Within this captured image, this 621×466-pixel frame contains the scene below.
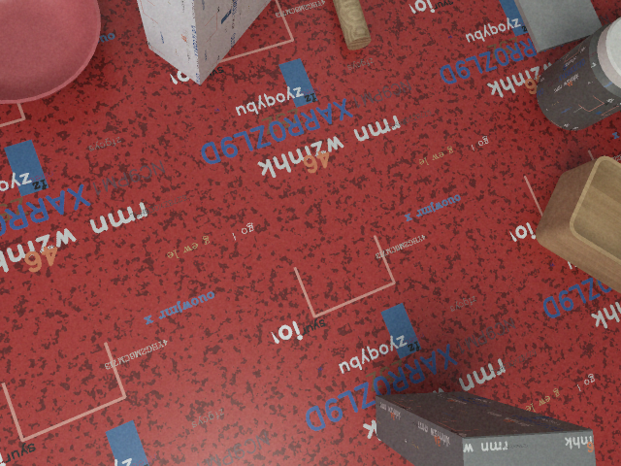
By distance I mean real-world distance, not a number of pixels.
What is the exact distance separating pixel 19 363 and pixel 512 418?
1.282 feet

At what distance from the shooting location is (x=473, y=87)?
55.2 cm

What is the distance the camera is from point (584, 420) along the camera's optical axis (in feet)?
1.682

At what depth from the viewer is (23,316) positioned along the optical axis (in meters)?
0.441

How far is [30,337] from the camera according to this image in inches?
17.29

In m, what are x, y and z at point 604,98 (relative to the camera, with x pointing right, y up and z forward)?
(0.275, 0.126, 0.487)

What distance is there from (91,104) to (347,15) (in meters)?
0.260

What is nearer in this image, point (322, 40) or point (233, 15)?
point (233, 15)

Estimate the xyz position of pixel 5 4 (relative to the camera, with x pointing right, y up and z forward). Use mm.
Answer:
(-279, 209, 475)

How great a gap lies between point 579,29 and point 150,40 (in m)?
0.461

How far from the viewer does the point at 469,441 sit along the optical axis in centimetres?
30.9

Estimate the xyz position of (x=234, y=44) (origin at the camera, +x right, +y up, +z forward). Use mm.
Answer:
(-75, 186, 511)

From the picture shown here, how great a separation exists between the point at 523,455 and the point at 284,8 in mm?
449

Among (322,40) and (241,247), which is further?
(322,40)

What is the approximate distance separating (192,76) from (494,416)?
0.388 meters

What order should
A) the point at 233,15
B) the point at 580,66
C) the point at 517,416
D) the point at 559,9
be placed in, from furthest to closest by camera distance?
the point at 559,9 > the point at 580,66 > the point at 233,15 > the point at 517,416

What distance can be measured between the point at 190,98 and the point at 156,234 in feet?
0.441

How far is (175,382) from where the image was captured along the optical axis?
1.487 ft

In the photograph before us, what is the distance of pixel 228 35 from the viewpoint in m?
0.479

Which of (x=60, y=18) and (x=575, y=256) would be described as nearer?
(x=60, y=18)

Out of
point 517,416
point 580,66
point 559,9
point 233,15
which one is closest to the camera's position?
point 517,416

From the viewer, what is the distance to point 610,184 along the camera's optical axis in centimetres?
53.6

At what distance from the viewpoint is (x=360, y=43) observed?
52.2 cm
